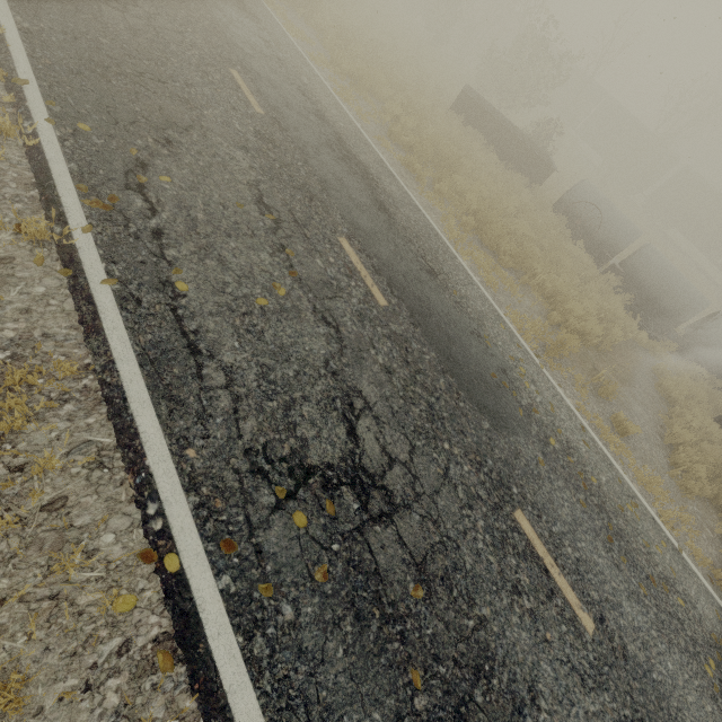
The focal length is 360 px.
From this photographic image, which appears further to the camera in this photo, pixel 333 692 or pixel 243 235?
pixel 243 235

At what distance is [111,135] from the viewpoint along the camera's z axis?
16.1 ft

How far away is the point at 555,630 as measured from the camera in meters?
4.05

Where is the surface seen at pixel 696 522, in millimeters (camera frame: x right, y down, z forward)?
(7201, 3474, 7746)

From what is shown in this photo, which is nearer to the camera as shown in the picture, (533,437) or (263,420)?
(263,420)

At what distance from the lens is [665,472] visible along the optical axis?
27.3 feet

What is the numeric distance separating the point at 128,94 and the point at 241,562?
22.4 ft

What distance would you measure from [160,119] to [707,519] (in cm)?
1335

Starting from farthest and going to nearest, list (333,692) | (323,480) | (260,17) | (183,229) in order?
(260,17) → (183,229) → (323,480) → (333,692)

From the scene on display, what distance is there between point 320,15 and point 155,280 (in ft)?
57.8

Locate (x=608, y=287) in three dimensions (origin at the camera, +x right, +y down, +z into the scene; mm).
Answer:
(9560, -2853, 13938)

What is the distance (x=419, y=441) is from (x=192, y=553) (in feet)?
8.99

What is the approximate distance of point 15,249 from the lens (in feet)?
11.8

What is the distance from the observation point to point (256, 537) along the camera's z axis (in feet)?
10.3

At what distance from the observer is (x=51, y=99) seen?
4762mm

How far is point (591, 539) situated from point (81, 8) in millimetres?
11935

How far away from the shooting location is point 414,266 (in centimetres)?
707

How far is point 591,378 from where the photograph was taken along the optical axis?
29.6 feet

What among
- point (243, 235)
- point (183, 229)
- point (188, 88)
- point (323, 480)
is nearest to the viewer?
point (323, 480)

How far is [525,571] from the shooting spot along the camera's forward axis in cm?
429

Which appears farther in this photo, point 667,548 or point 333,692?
point 667,548

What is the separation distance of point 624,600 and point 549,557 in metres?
1.39

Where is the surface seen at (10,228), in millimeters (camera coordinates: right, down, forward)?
(-3589, -1358, 3699)
